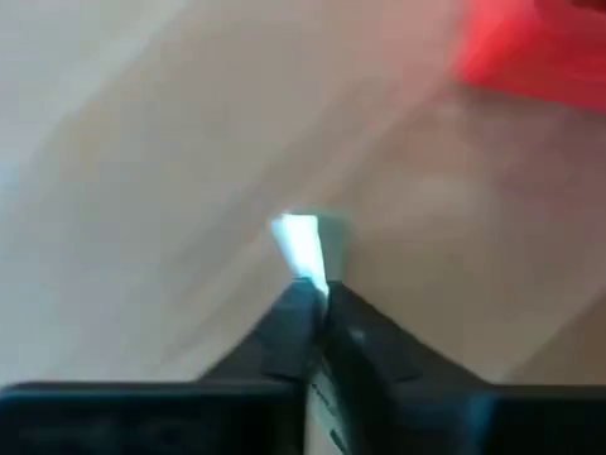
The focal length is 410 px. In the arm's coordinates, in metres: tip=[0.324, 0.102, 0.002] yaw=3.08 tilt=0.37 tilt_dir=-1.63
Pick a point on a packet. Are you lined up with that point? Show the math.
Packet: at (308, 274)
Going straight down, the gripper lands at: (321, 301)
Gap right in the picture ~ -0.003 m
Gap up in the picture ~ 0.008 m
Picture right, in the arm's axes = (cos(yaw), sin(yaw)) = (cos(3.08), sin(3.08)) = (-0.998, 0.062)
Picture up, in the arm's axes = (-sin(yaw), cos(yaw)) = (-0.062, -0.998)
Move = gap right * picture right + gap up * picture up = -0.003 * (-0.998, 0.062) + 0.008 * (-0.062, -0.998) = (0.002, -0.008) m
Target = tip + move = (0.324, 0.102) + (0.002, -0.008) = (0.326, 0.094) m
Length of the move = sqrt(0.002**2 + (-0.008)**2) = 0.008 m
Lined up (within 0.02 m)? 0.008 < 0.02, so yes
